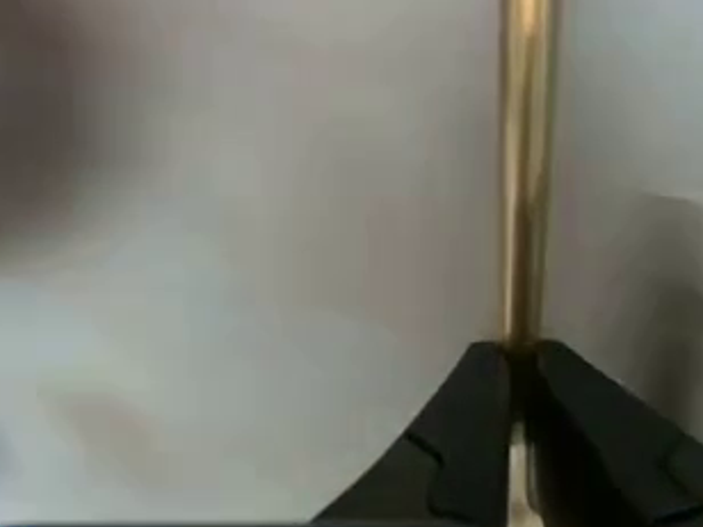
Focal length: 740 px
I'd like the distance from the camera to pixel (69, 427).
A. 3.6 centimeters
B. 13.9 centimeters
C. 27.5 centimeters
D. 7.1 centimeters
B.
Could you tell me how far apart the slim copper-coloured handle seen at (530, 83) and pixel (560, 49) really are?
0.7 centimeters
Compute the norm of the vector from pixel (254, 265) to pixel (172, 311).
1.7 centimeters
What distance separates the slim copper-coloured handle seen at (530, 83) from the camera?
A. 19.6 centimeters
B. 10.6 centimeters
B.
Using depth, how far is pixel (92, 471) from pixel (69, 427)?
0.9 centimeters
